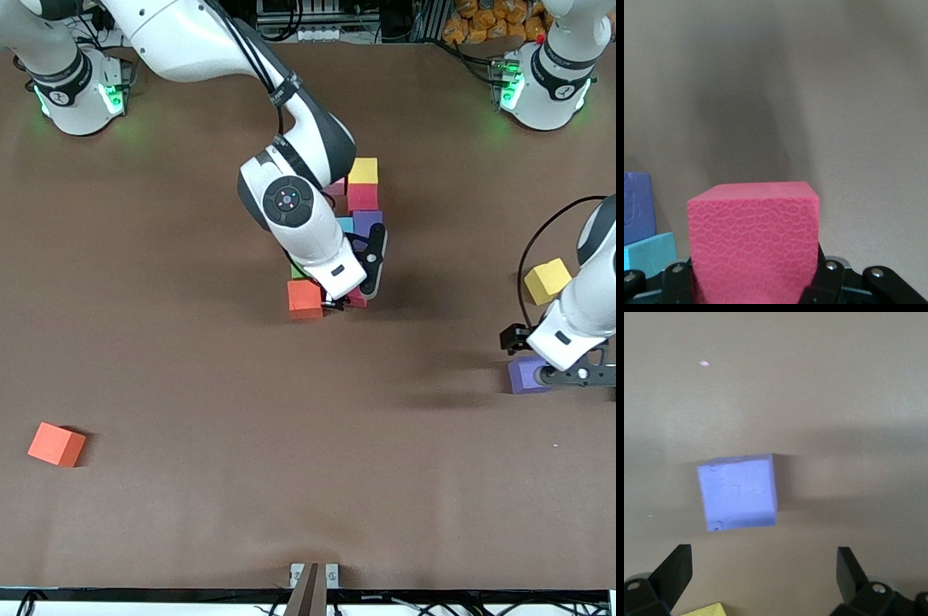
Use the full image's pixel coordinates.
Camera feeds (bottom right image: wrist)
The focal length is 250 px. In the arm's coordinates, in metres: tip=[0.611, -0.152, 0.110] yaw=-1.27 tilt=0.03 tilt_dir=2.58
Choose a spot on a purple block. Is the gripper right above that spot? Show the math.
Purple block: at (739, 491)
Spot straight below the gripper: (770, 529)
Offset right in the picture ≈ -0.027 m
Offset up in the picture ≈ 0.035 m
Picture right, in the arm's axes = (cos(yaw), sin(yaw)) = (cos(-1.27), sin(-1.27)) = (0.296, -0.955)
Picture up, in the arm's axes = (-sin(yaw), cos(yaw)) = (0.955, 0.296)
Move = offset right * picture right + offset up * picture up = -0.027 * (0.296, -0.955) + 0.035 * (0.955, 0.296) = (0.025, 0.036) m
Goal = tip + move = (0.611, -0.152) + (0.025, 0.036) = (0.636, -0.116) m
Length of the move = sqrt(0.025^2 + 0.036^2) = 0.044 m
Lined up (within 0.02 m)? 0.044 >= 0.02, so no
